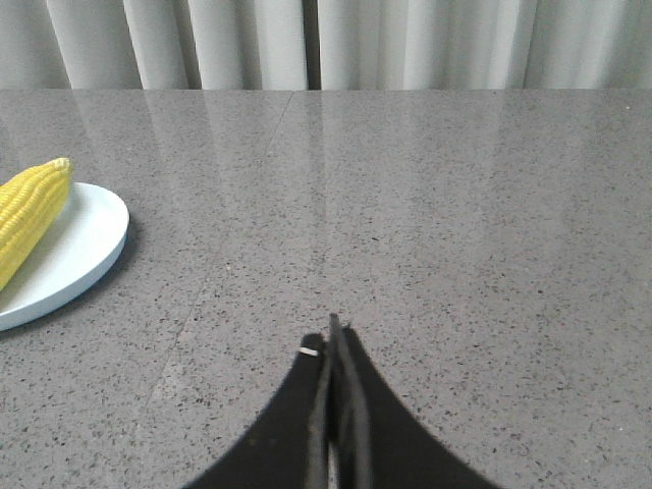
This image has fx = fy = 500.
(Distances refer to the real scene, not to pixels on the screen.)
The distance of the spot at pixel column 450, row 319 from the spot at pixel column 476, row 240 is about 0.09 m.
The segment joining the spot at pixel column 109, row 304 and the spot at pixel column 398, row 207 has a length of 0.24 m.
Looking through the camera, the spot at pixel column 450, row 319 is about 0.33 m away.
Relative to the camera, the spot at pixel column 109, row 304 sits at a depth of 0.35 m.
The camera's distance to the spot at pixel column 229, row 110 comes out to 0.65 m.
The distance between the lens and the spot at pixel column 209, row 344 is 0.32 m.
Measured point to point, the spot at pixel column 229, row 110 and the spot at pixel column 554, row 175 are 0.40 m apart.
